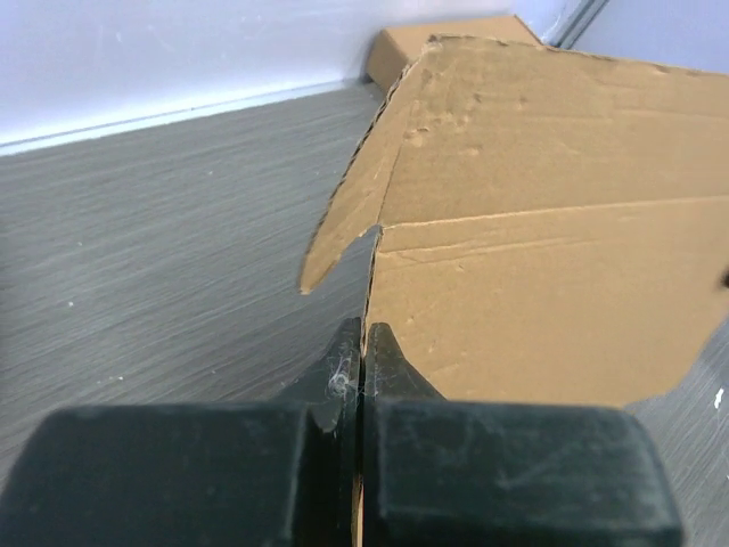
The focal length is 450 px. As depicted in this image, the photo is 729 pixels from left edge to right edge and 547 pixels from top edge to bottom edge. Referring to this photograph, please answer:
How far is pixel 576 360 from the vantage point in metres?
0.25

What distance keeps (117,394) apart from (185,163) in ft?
0.74

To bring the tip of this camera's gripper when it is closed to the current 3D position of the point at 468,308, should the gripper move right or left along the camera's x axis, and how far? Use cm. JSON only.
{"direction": "right", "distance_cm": 4.7}

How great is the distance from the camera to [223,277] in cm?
39.1

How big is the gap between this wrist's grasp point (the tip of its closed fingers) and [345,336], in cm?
2.3

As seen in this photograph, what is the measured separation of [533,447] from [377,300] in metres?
0.14

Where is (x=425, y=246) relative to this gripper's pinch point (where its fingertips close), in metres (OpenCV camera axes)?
(0.025, -0.028, 0.019)

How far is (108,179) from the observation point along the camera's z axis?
398mm

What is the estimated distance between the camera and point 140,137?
16.92 inches

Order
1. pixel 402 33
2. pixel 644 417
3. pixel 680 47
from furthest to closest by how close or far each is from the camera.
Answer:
pixel 680 47
pixel 402 33
pixel 644 417

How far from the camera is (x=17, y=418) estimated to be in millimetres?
297

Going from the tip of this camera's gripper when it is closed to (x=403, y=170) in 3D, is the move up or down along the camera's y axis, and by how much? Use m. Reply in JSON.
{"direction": "up", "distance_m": 0.052}

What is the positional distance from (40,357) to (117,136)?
8.60 inches

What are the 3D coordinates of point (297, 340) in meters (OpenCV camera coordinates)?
(-0.058, 0.056, 0.386)

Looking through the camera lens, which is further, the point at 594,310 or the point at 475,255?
the point at 594,310

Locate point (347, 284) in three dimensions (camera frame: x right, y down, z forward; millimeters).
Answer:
(-16, 8, 428)

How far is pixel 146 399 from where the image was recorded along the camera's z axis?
1.073ft

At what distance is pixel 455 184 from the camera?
0.523 feet

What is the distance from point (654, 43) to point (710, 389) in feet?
1.83

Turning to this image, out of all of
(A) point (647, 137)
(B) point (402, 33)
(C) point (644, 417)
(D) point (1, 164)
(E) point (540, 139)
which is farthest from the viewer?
(B) point (402, 33)

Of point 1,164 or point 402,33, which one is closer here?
point 1,164

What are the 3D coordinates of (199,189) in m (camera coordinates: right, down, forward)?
(-0.157, -0.082, 0.424)

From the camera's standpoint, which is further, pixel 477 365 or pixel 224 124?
pixel 224 124

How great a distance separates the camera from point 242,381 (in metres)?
0.35

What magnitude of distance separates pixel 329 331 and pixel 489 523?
1.227 ft

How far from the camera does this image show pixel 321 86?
55.0 cm

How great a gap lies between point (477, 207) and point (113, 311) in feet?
1.00
